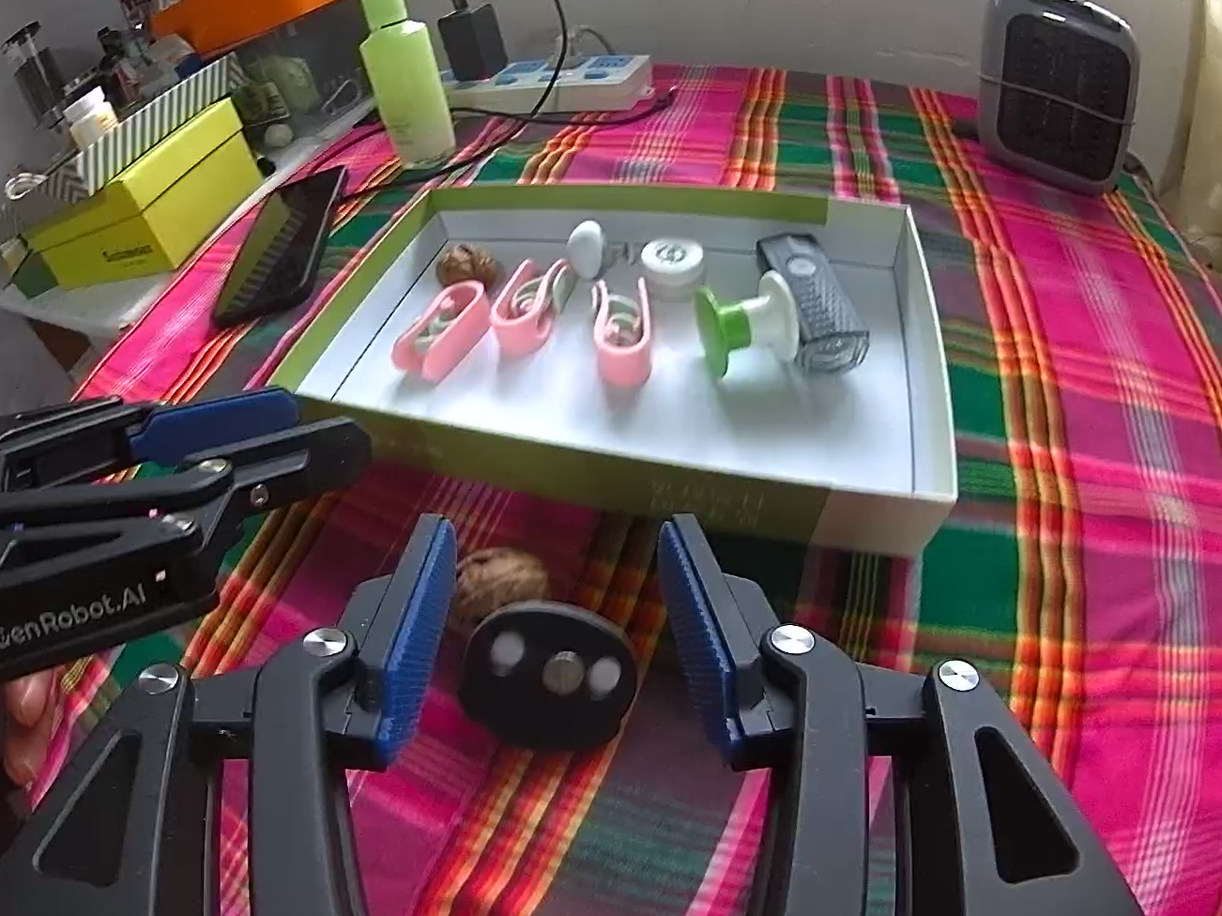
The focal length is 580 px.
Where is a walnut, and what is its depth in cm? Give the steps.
Position in the image: (464, 262)
Edge pixels: (437, 263), (498, 268)
Size in pixels = √((498 - 437)² + (268 - 263)²) = 61 px
True size ≈ 2.9 cm
Depth = focal length · true size / size in pixels = 580 · 2.9 / 61 = 27.6 cm
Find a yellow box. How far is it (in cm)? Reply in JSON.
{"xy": [157, 211], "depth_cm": 37.8}
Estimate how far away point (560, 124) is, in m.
0.389
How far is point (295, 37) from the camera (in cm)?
48.7
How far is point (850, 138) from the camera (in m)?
0.330
